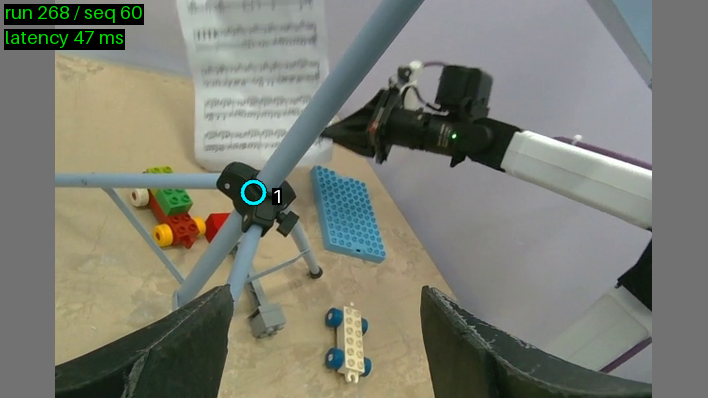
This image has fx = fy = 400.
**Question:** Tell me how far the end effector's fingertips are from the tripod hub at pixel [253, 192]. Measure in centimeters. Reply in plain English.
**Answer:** The distance separating the tripod hub at pixel [253, 192] from the fingertips is 18 cm.

